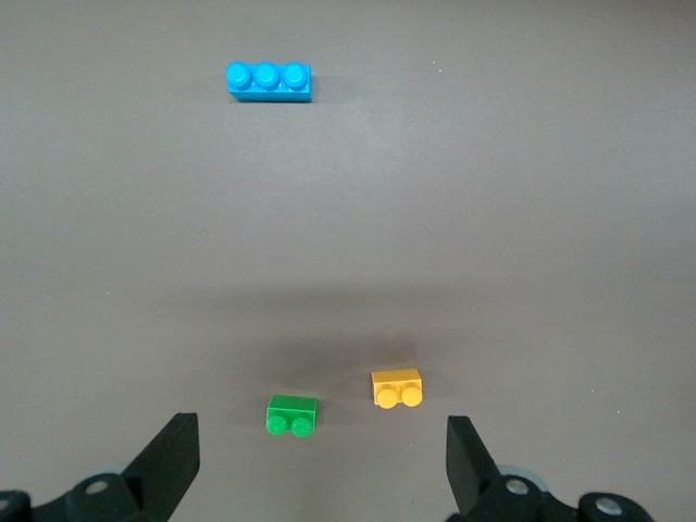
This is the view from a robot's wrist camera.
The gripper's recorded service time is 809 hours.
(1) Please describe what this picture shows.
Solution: The picture shows a blue, a green and a yellow-orange toy brick on a grey surface, with two black gripper fingers at the lower edge.
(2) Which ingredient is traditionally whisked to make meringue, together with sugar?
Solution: Egg whites
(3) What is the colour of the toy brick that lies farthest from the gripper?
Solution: The brick farthest from the gripper is blue.
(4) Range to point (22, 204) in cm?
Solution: 53 centimetres.
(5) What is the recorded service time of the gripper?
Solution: The gripper's recorded service time is 809 hours.
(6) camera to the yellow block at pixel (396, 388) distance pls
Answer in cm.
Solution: 54 centimetres.
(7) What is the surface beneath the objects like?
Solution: The objects rest on a plain, smooth grey surface.
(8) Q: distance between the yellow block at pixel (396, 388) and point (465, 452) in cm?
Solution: 43 centimetres.
